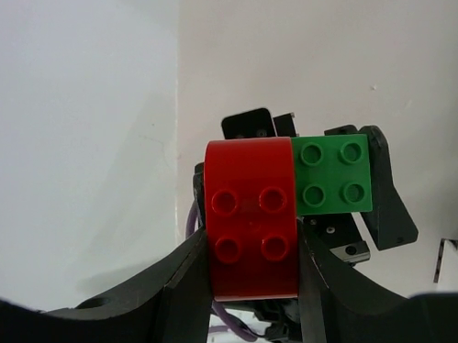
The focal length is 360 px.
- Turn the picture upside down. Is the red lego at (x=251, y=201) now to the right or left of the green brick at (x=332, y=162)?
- right
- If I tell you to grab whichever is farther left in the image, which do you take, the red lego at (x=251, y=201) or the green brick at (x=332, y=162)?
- the red lego
